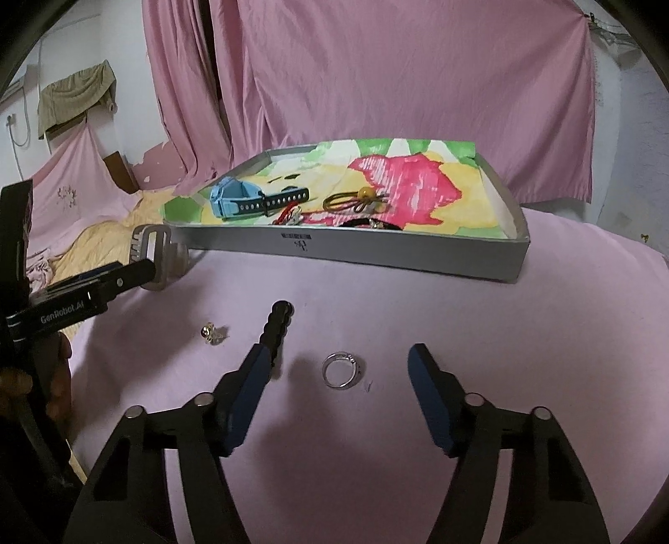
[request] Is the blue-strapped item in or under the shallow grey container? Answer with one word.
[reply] In
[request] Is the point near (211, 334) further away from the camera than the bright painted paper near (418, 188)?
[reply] no
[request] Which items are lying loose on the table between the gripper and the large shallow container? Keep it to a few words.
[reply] a ring, a small shiny trinket, a dark beaded-looking strip
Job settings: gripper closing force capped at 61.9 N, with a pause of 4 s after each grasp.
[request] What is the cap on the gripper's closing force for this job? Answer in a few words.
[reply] 61.9 N
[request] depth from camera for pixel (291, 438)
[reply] ~11 cm
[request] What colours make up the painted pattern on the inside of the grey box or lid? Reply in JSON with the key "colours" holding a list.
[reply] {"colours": ["pink", "yellow", "green", "white"]}
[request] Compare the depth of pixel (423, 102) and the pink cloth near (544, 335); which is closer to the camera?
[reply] the pink cloth near (544, 335)
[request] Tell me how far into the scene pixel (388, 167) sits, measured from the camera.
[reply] ~32 cm
